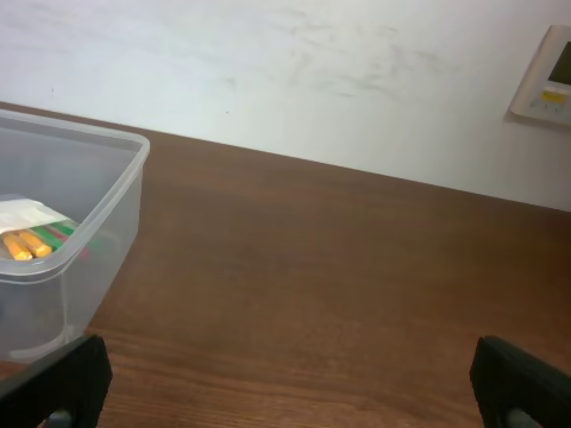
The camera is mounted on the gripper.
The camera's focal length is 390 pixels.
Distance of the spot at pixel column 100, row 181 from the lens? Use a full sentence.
Relative to the camera, the spot at pixel column 100, row 181 sits at a depth of 0.363 m.
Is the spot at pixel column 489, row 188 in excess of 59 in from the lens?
no
